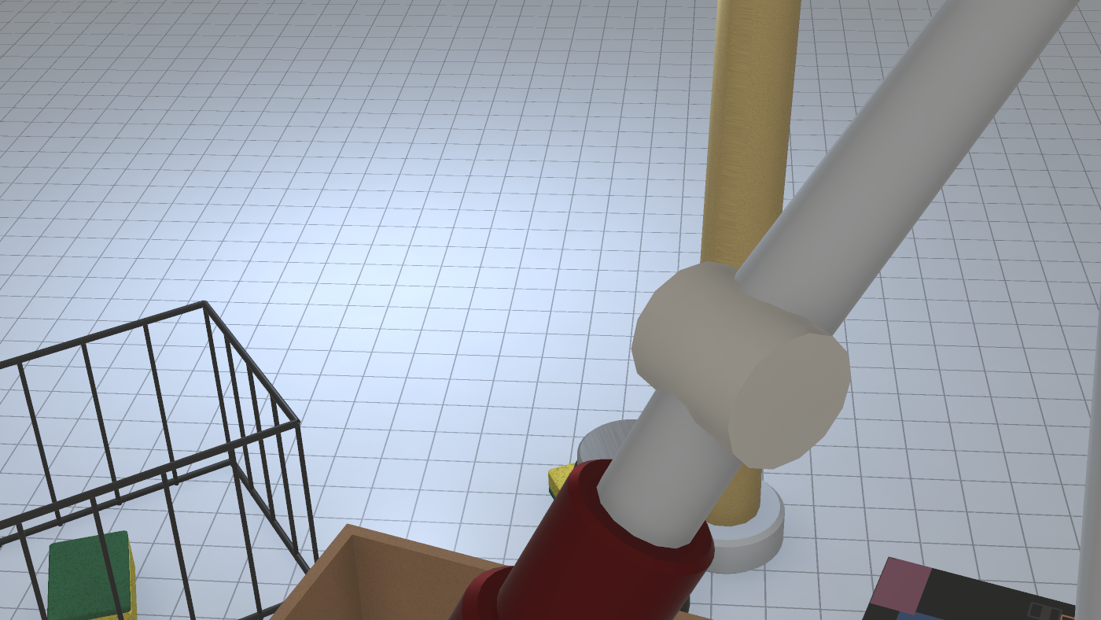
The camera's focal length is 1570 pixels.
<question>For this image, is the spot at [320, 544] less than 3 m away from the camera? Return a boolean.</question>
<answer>True</answer>
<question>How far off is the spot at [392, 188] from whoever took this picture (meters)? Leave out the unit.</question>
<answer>1.82</answer>
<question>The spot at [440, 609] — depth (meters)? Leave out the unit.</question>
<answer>1.12</answer>
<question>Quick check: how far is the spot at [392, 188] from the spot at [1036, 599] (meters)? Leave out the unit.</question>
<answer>0.96</answer>
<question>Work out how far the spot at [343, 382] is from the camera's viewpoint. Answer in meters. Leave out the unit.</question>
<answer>1.49</answer>
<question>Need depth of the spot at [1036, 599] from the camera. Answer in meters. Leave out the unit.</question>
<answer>1.10</answer>
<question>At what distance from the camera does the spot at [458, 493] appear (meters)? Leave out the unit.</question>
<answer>1.34</answer>
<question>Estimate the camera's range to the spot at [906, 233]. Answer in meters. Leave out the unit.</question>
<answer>0.56</answer>
